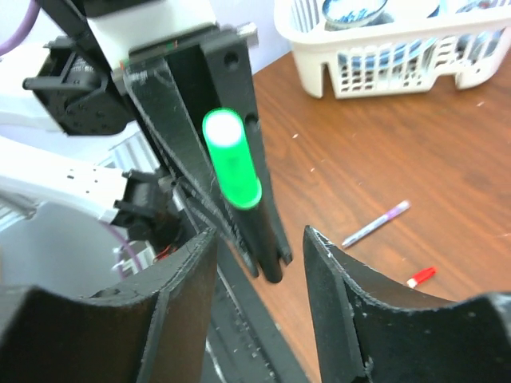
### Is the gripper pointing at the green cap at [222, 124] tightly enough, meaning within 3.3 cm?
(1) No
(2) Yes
1

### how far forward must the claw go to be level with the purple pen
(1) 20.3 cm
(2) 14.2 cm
1

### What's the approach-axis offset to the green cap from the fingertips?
1.7 cm.

